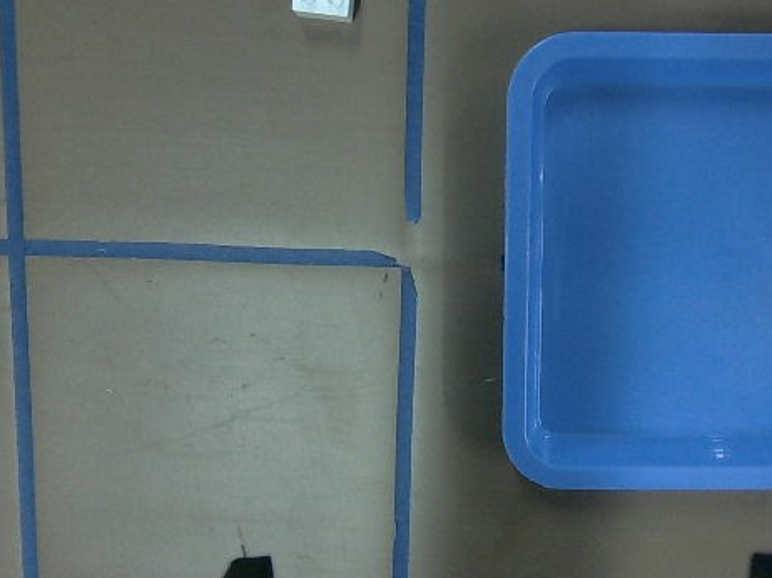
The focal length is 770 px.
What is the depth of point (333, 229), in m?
0.47
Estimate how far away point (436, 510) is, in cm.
49.9
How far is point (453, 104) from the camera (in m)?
0.46
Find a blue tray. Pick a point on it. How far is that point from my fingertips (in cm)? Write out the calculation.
Where the fingertips would meet: pixel (515, 563), depth ≈ 16.0 cm
Blue tray: pixel (746, 274), depth ≈ 47.8 cm
Ahead = object depth − fingertip depth = 47.8 − 16.0 = 31.8 cm
Right of the fingertips ≈ 16.7 cm
Down from the fingertips ≈ -6.4 cm
Total distance = √(ahead² + right² + down²) = √(31.8² + 16.7² + (-6.4)²) = 36.5 cm
